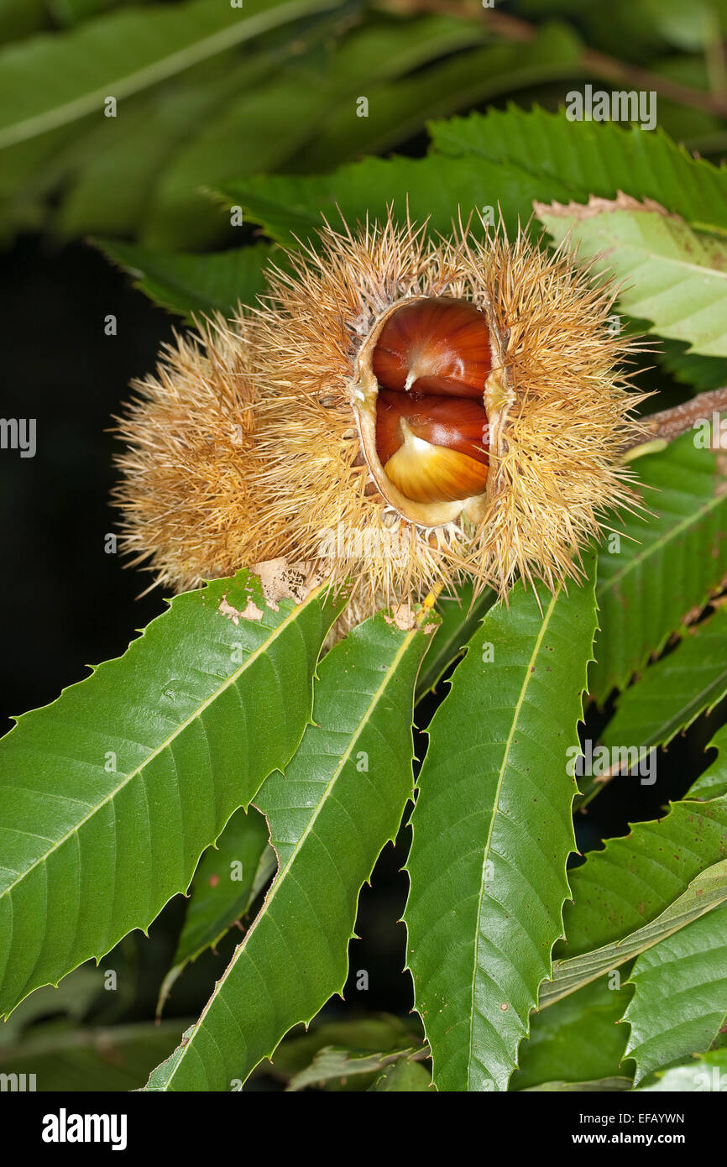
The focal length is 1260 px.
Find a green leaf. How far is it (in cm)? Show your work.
Position in the image: (495, 834)
Opposite edges: (457, 1086), (533, 593)
Size in the image = √((533 - 457)² + (1086 - 593)²) = 499 px
Actual size ≈ 10.3 cm
Depth = focal length × actual size / size in the image = 1260 × 10.3 / 499 = 26.0 cm
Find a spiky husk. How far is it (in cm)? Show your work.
Position in the image: (322, 442)
Opposite edges: (126, 474), (623, 376)
Size in the image = √((623 - 126)² + (474 - 376)²) = 507 px
Actual size ≈ 10.6 cm
Depth = focal length × actual size / size in the image = 1260 × 10.6 / 507 = 26.3 cm
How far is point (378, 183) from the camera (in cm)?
31.9
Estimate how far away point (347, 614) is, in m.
0.283
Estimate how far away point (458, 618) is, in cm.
29.6
